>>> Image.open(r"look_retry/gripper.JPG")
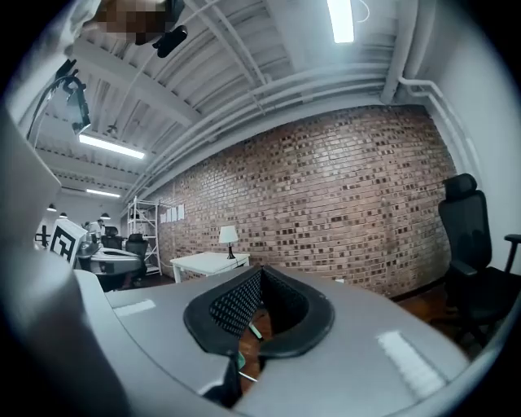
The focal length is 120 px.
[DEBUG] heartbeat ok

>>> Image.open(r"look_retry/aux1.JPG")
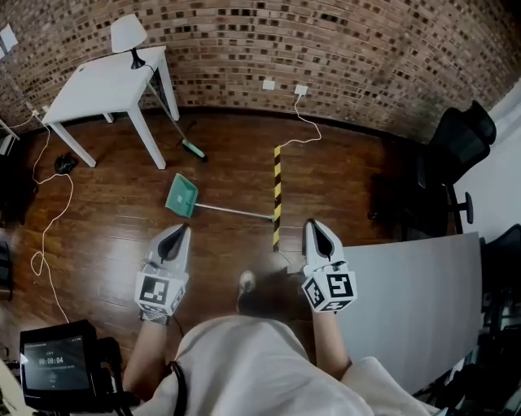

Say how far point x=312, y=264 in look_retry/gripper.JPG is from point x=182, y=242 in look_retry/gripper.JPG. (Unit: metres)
2.26

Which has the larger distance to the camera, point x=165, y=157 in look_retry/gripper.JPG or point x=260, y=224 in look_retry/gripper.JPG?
point x=165, y=157 in look_retry/gripper.JPG

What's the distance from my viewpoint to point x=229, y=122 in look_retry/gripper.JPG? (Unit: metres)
1.59

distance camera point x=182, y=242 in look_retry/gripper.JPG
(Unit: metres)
2.08

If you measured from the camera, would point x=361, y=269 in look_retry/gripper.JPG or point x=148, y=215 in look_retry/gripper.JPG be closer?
point x=361, y=269 in look_retry/gripper.JPG

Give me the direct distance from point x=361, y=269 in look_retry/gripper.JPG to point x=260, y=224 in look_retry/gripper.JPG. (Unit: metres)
1.22

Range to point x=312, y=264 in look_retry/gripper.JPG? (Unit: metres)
1.17

